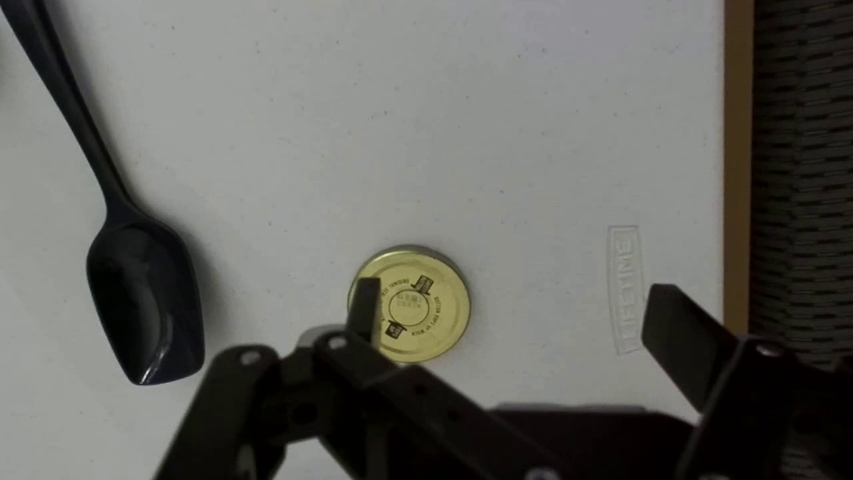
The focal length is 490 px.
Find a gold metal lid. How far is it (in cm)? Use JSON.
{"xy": [424, 302], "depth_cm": 25.6}
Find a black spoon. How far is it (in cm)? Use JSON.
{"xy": [140, 274], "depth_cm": 24.0}
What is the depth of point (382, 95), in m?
0.233
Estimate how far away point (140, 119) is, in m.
0.237
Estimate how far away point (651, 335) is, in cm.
15.7
